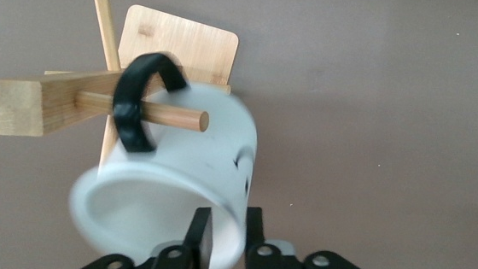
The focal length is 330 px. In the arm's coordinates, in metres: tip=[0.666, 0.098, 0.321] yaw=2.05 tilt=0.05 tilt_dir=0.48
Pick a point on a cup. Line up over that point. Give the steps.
Cup: pixel (132, 205)
Going straight down, the gripper lands at: (229, 227)
Gap right in the picture ≈ -0.054 m
Gap up in the picture ≈ 0.005 m
Picture right, in the arm's axes = (cos(yaw), sin(yaw)) = (cos(2.05), sin(2.05)) = (-0.461, 0.887)
Picture up, in the arm's axes = (-sin(yaw), cos(yaw)) = (-0.887, -0.461)
Move = gap right · picture right + gap up · picture up = -0.054 · (-0.461, 0.887) + 0.005 · (-0.887, -0.461) = (0.020, -0.050) m
Target = tip + move = (0.666, 0.098) + (0.020, -0.050) = (0.686, 0.048) m
Distance to move = √(0.020² + (-0.050)²) = 0.054 m
Lined up to begin with (within 0.02 m)? 0.054 ≥ 0.02, so no
